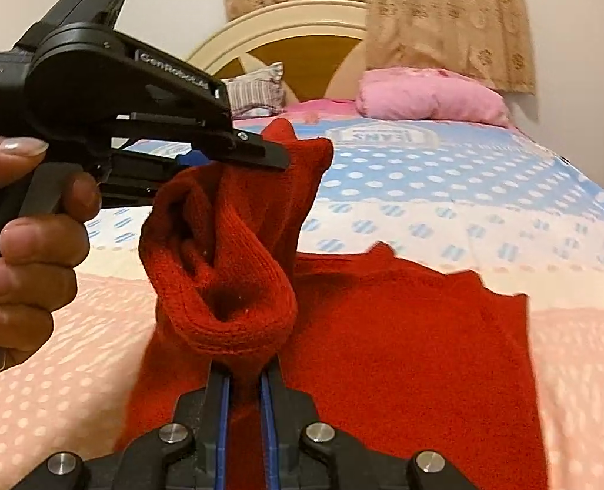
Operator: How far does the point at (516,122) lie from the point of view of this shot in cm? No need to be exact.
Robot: 156 centimeters.
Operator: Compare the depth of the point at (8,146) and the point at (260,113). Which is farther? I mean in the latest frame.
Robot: The point at (260,113).
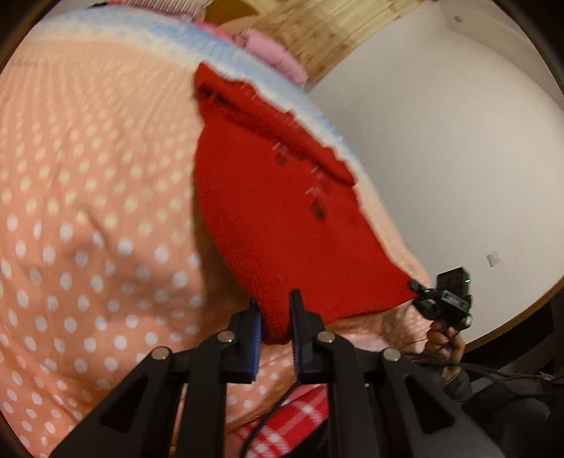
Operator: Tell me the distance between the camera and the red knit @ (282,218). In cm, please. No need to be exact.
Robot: 22 centimeters.
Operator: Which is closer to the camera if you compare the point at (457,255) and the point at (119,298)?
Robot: The point at (119,298).
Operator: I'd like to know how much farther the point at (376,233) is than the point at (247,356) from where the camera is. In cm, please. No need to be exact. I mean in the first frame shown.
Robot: 32 centimeters.
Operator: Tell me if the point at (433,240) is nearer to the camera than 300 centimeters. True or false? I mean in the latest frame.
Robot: True.
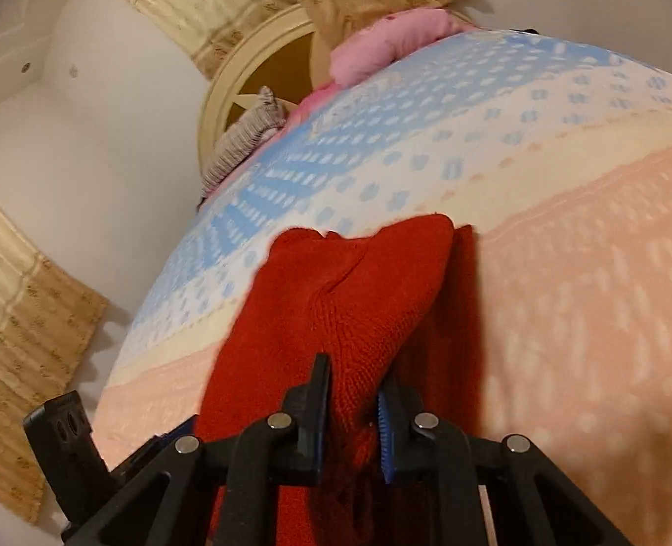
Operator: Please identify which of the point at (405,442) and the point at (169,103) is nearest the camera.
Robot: The point at (405,442).
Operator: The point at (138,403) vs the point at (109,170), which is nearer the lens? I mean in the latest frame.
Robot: The point at (138,403).
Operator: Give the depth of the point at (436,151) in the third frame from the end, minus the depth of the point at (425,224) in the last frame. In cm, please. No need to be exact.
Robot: 56 centimeters.
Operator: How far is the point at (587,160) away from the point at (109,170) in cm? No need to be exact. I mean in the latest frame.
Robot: 270 centimeters.
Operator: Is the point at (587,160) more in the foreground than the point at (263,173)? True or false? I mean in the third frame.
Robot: True.
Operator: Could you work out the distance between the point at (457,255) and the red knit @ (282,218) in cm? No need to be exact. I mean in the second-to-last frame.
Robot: 147 centimeters.
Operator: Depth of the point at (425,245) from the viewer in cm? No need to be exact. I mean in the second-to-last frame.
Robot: 123 centimeters.
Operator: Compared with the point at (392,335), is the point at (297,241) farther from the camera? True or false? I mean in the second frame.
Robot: False.
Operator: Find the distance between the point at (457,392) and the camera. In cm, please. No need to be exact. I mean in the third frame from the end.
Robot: 19 centimeters.
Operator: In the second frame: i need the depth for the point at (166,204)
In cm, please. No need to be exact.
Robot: 14 centimeters.
